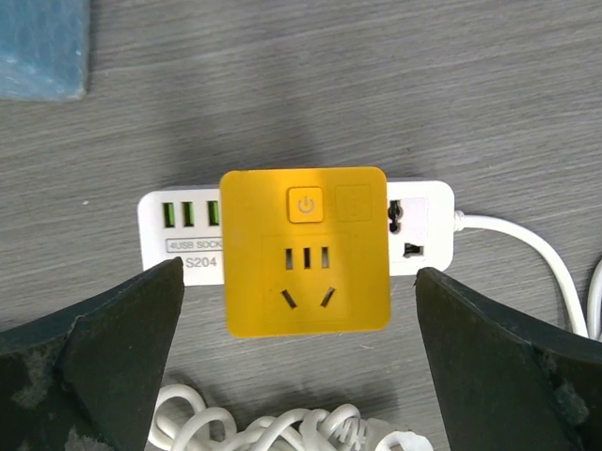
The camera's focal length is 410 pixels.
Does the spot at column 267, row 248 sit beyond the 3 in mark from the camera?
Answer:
Yes.
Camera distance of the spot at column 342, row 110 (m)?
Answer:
0.23 m.
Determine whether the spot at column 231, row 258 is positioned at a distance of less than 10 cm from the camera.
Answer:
No.
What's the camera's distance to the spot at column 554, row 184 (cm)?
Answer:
24 cm.
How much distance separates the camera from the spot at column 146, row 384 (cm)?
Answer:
12 cm.
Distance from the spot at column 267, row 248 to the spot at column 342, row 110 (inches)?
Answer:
5 in.
